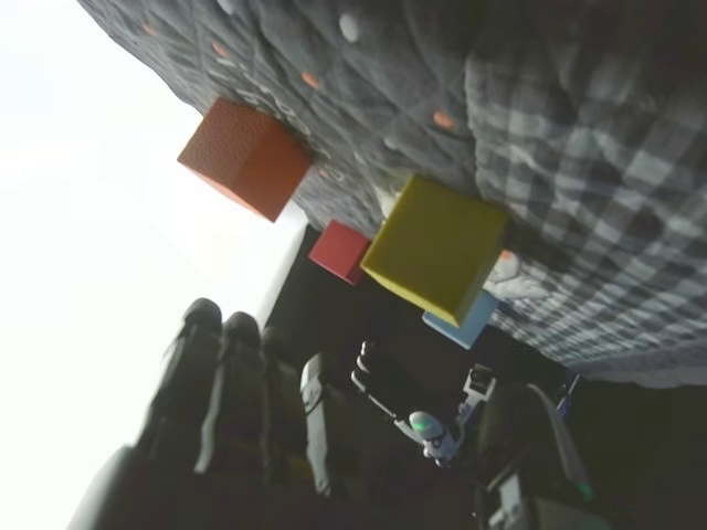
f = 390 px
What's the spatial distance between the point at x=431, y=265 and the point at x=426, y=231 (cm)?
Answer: The distance is about 1.6 cm.
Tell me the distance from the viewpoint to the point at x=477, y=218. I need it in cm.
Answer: That's 16.6 cm.
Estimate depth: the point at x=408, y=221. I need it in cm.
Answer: I'd say 17.6 cm.
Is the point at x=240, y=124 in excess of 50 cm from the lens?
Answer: no
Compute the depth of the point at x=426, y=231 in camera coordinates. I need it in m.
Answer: Depth: 0.172 m.
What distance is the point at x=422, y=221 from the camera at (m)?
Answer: 0.174 m.
